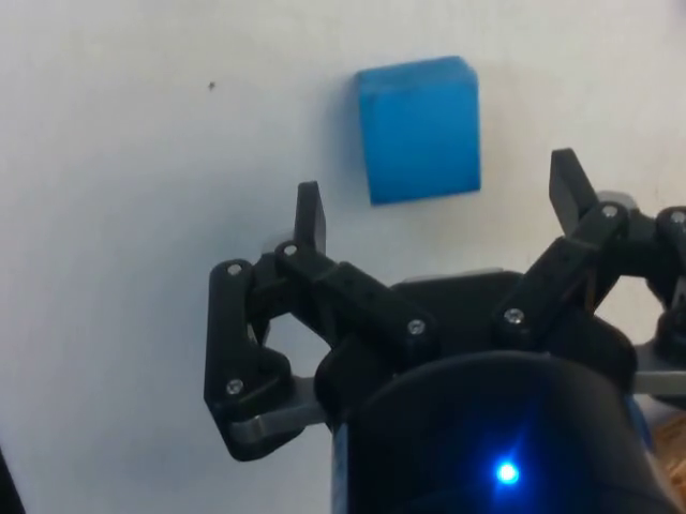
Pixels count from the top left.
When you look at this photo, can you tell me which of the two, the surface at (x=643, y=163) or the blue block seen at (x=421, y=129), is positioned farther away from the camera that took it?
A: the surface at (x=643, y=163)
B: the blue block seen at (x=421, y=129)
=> A
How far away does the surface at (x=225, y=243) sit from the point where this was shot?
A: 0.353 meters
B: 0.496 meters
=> A
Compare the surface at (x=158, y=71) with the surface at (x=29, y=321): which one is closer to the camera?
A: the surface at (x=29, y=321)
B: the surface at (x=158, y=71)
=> B
